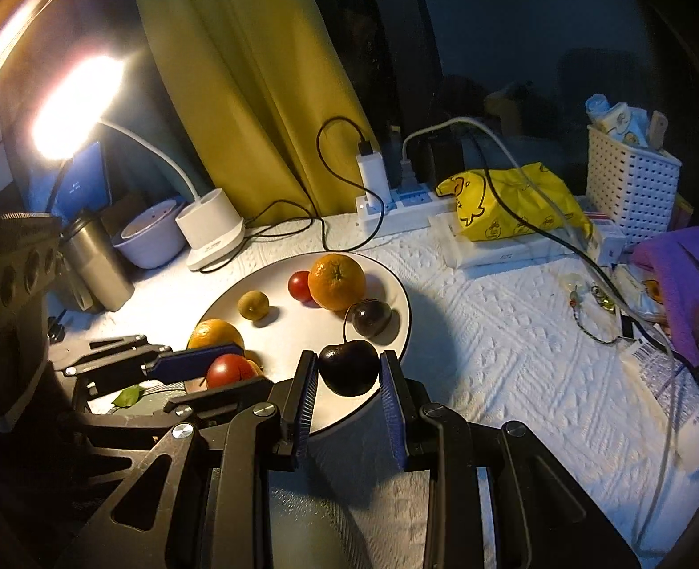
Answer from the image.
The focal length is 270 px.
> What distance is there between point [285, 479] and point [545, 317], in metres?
The distance is about 0.209 m.
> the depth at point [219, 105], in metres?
I'd estimate 0.263 m.
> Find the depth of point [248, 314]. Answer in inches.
Maybe 8.9 in.
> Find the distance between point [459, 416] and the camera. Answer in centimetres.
It's 7.3 cm away.
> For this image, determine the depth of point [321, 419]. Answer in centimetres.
13.6 cm from the camera.
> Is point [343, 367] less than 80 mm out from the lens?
No
